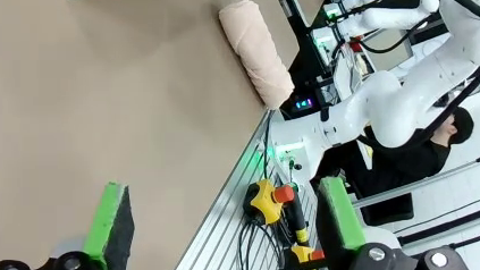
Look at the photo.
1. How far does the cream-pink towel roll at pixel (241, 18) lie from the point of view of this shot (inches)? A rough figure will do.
29
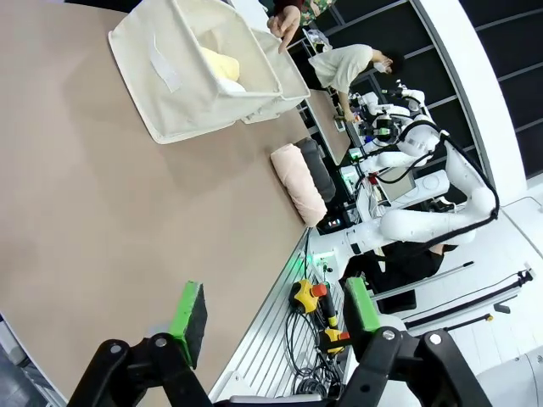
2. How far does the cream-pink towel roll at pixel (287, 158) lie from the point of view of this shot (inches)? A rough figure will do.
29
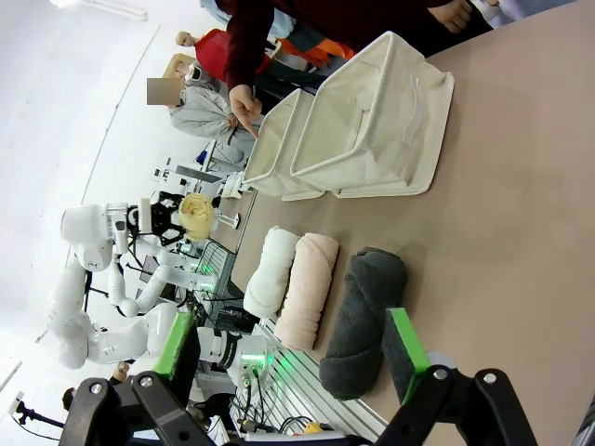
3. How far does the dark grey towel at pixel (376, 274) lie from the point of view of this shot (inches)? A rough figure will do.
17
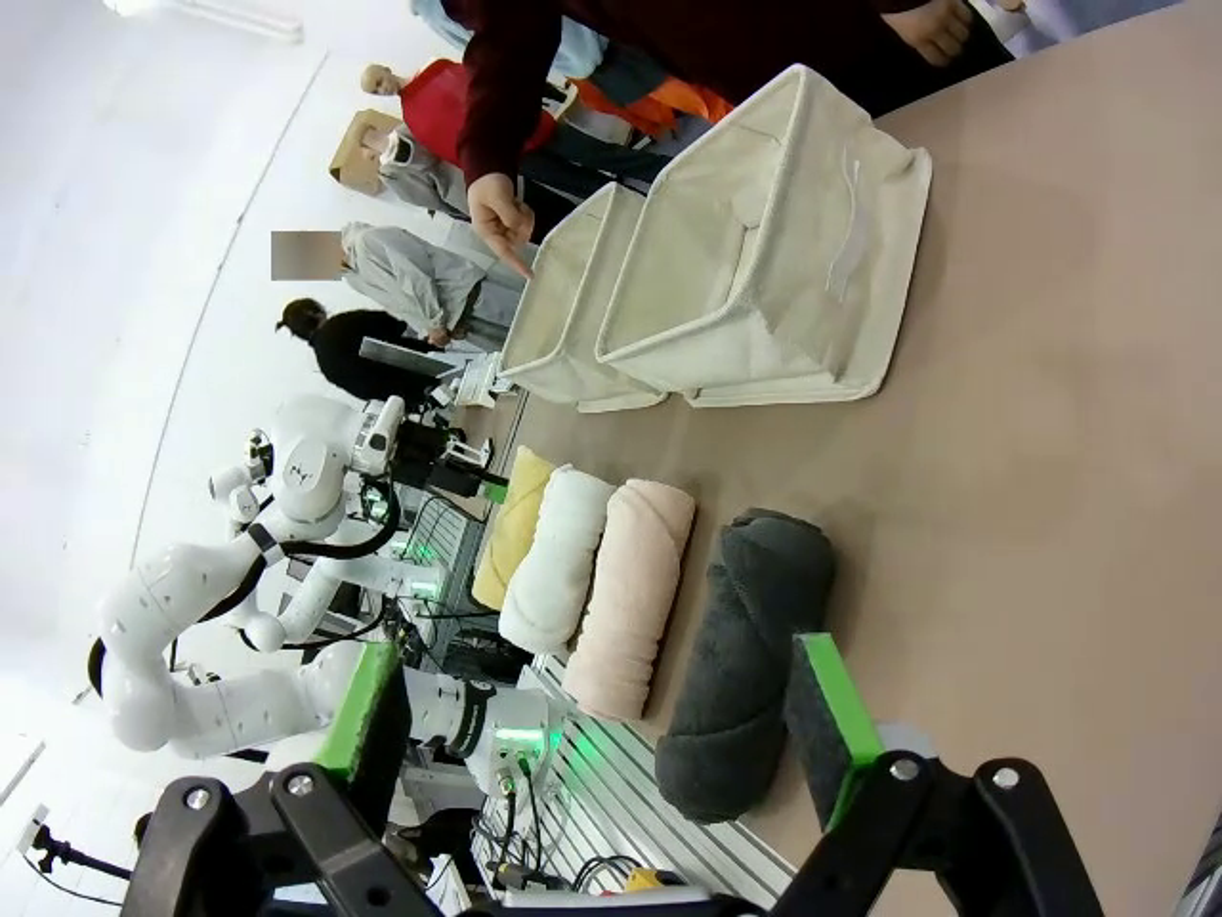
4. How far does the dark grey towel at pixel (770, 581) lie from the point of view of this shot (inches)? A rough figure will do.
16
